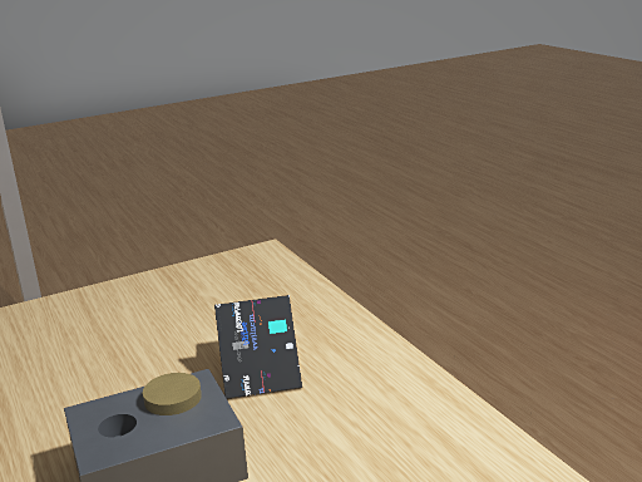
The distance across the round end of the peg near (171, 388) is 48 millimetres.
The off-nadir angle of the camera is 67°.
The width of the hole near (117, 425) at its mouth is 31 millimetres.
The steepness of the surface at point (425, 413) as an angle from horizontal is 0°.
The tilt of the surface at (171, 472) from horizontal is 90°.
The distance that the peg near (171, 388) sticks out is 10 millimetres.
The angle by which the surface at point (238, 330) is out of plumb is 38°.
